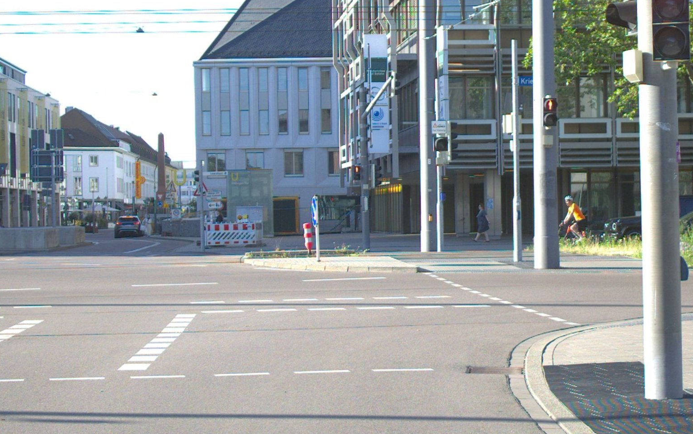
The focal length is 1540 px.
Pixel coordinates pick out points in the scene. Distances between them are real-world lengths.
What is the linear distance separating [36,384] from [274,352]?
125 inches

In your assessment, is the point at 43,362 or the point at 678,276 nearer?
the point at 43,362

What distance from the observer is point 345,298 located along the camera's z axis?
22.9 meters

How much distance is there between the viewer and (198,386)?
12.5 metres

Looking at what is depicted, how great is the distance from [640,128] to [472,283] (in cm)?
4336

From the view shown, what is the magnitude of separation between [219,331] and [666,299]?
7.71 metres

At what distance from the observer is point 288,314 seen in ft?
66.6

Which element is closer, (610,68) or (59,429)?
(59,429)

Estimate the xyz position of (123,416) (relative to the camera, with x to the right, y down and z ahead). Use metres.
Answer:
(-1.57, 1.39, 10.82)

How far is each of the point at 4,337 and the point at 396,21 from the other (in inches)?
2105

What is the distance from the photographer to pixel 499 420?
1064 cm

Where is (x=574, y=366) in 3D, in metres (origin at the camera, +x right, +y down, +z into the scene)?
(2.05, 1.33, 13.83)

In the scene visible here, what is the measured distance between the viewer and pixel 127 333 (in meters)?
17.7

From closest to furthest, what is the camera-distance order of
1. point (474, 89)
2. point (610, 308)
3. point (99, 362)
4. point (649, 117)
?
point (99, 362)
point (610, 308)
point (649, 117)
point (474, 89)

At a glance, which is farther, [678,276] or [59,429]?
[678,276]

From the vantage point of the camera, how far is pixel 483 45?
219 ft

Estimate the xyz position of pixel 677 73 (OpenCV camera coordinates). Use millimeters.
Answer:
(14500, -6233, 67602)

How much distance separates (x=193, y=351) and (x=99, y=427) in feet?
16.1

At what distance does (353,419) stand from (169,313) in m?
10.2

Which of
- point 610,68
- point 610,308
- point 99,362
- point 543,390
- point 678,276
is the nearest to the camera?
point 543,390

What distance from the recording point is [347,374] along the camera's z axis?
1333cm

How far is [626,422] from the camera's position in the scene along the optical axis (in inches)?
413

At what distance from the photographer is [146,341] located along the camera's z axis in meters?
16.5
